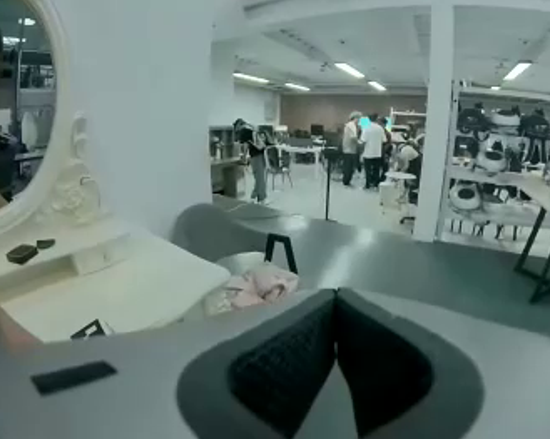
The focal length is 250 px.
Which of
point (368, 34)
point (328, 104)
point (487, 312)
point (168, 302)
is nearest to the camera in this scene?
point (168, 302)

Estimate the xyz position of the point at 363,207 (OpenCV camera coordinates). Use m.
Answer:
(1.463, -0.168, 4.050)

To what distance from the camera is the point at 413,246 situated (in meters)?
2.260

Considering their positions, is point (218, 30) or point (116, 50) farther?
point (218, 30)

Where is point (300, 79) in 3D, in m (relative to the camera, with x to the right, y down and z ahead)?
(0.445, -3.049, 4.973)

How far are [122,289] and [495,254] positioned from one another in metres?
2.790

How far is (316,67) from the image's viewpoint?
14.700 ft

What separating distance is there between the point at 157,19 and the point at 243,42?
147.93 inches

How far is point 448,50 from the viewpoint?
154.1cm

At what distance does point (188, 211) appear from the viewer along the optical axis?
1.093 meters

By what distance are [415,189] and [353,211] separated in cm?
107.2

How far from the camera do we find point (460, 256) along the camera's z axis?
1984 millimetres

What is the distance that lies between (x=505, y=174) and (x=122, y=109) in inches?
111.25

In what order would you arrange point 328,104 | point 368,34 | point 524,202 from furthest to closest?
point 328,104
point 368,34
point 524,202

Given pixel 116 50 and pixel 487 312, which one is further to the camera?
pixel 487 312

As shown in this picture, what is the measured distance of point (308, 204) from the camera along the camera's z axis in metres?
4.201

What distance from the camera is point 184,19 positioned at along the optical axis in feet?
2.657

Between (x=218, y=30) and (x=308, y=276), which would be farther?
(x=218, y=30)

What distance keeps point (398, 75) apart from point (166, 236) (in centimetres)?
529.6

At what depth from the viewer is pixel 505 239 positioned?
2240mm

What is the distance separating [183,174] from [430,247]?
7.429 feet

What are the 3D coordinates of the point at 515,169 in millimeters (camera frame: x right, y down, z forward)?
(2448, -417, 1823)

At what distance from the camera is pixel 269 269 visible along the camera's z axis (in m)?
1.101
